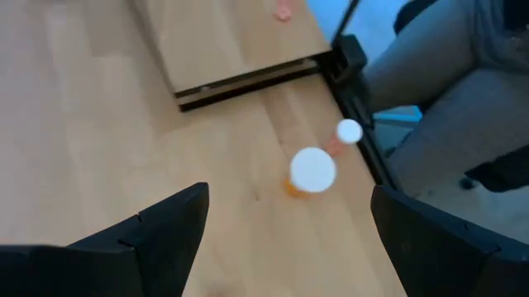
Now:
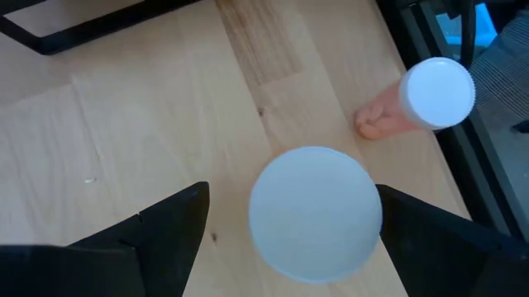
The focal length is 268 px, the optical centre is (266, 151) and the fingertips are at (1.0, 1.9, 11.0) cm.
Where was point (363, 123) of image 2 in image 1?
[327, 148]
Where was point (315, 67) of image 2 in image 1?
[305, 124]
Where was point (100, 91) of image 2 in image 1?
[204, 130]
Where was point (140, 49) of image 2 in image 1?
[224, 112]
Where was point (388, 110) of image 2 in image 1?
[336, 142]
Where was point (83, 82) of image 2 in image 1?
[196, 125]
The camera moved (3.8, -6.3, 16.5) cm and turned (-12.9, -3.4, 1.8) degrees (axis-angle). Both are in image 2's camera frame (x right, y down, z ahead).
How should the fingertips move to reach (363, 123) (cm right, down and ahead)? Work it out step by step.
In image 1: (327, 148)
Lens distortion: small
With the camera's turn undone = (327, 148) rotated by (12.9, 3.4, -1.8) degrees = (345, 84)
Shift in y = 84 − 123 = -39 px
Pixels from centre = 84 − 151 = -67 px
Depth = (focal length × move down − pixels from centre × move ahead) / shift = (268 × (-6.3) − (-67) × 16.5) / (-39) = (-1688.4 − (-1105.5)) / (-39) = -582.9 / (-39) = 14.9 cm
Right of the camera = (x − centre x) × depth / focal length = (363 − 266) × 14.9 / 268 = 5.4 cm
Down from the camera = (y − centre y) × depth / focal length = (123 − 151) × 14.9 / 268 = -1.6 cm
Offset = (right, down, depth) − fingertips = (5.4, -1.6, 14.9) − (1.0, 1.9, 11.0) = (4.4, -3.5, 3.9) cm
If I closed now, would that point be between the fingertips? no
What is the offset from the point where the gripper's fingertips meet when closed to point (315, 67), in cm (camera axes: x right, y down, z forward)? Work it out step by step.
In image 1: (305, 124)
Lens distortion: small, but the parallax is too slight for a reliable depth
Estimated depth ≈ 16.1 cm
Right of the camera = (x − centre x) × depth / focal length = (315 − 266) × 16.1 / 268 = 2.9 cm
Down from the camera = (y − centre y) × depth / focal length = (67 − 151) × 16.1 / 268 = -5.0 cm
Offset = (right, down, depth) − fingertips = (2.9, -5.0, 16.1) − (1.0, 1.9, 11.0) = (1.9, -6.9, 5.1) cm
If I closed now, would that point be between the fingertips? no
